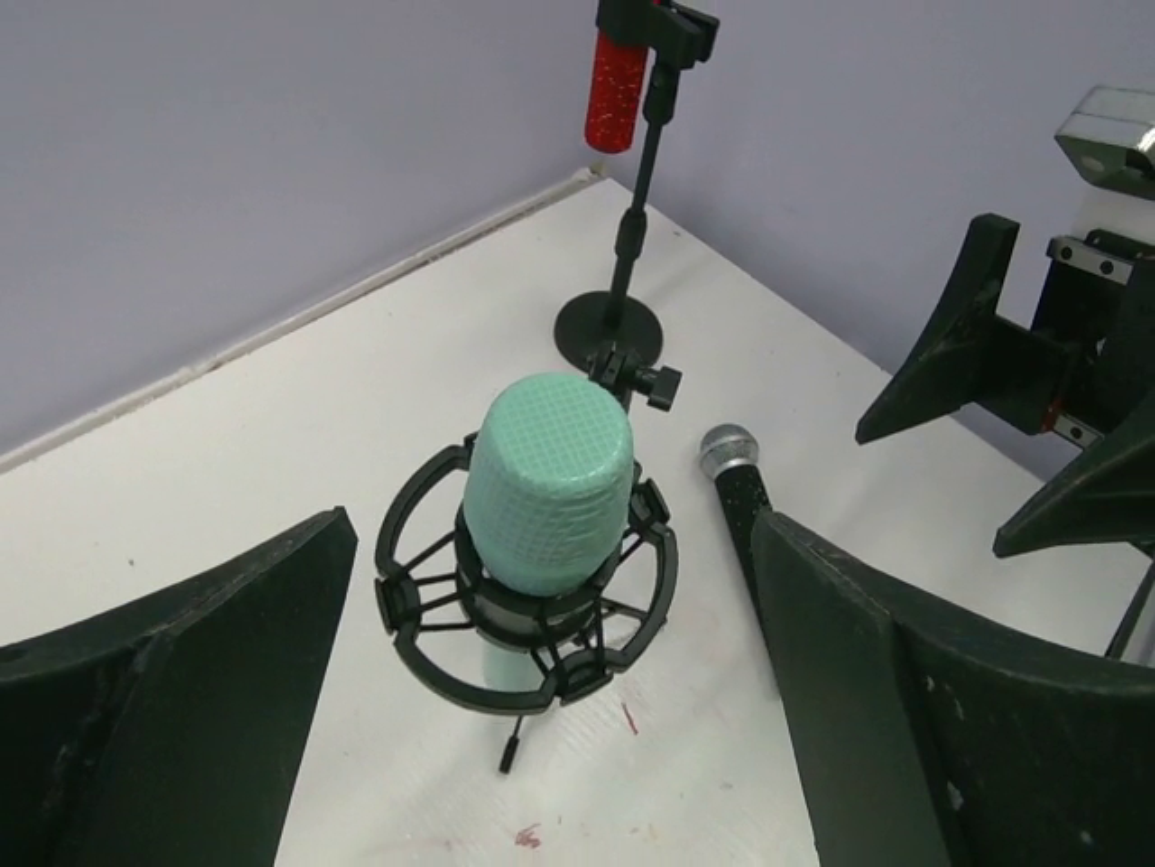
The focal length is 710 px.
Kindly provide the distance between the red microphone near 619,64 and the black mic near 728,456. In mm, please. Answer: approximately 314 millimetres
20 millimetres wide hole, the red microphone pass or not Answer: no
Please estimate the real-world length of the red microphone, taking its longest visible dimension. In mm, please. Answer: approximately 81 millimetres
